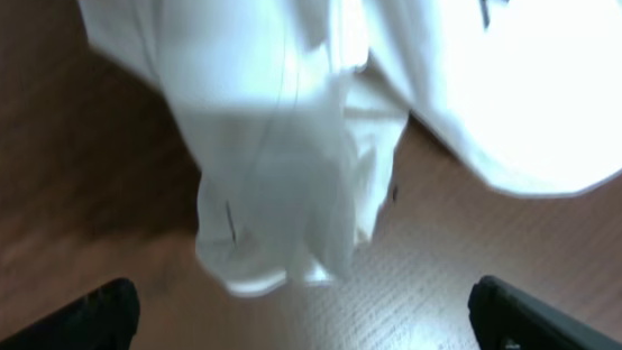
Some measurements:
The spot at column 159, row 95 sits 16.9cm from the camera.
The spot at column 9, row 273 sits 16.3cm from the camera.
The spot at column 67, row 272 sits 16.4cm from the camera.
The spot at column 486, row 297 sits 9.1cm from the camera.
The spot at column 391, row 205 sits 17.6cm from the camera.
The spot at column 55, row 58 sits 16.6cm from the camera.
